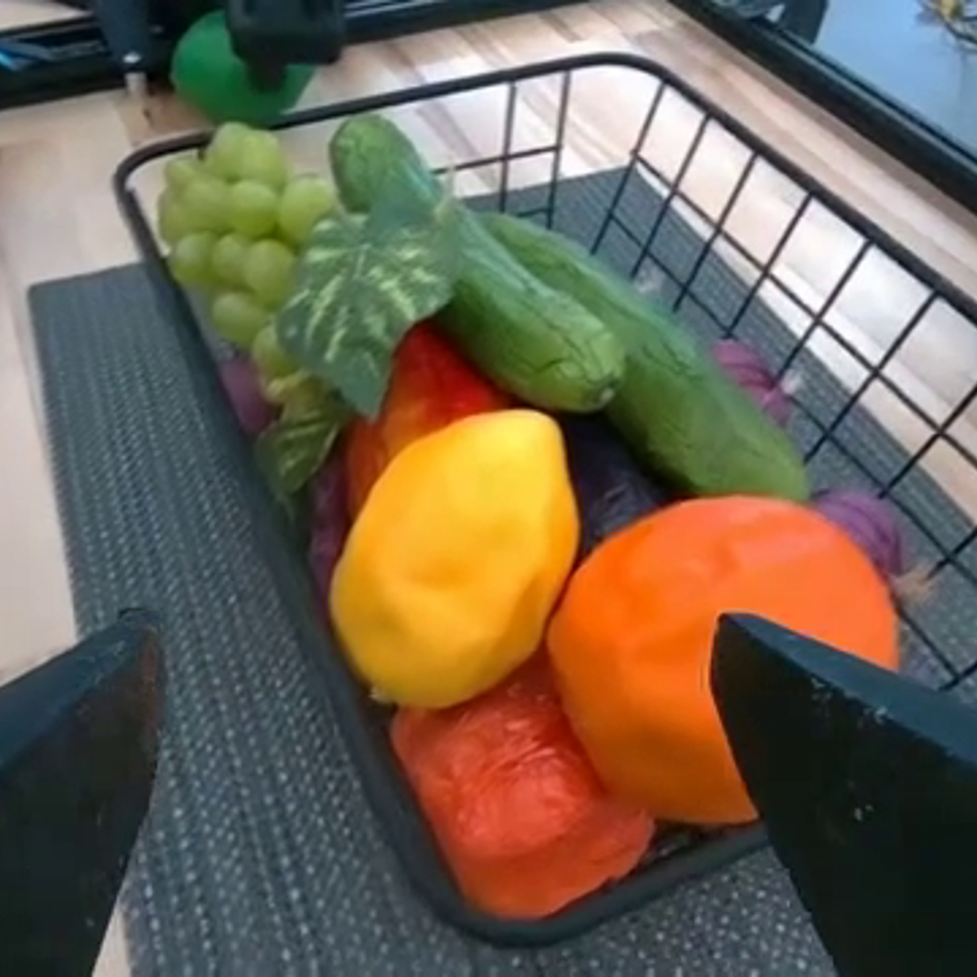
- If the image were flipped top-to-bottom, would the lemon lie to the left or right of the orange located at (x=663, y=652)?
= left
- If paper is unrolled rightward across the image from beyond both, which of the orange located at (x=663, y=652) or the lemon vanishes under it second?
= the orange
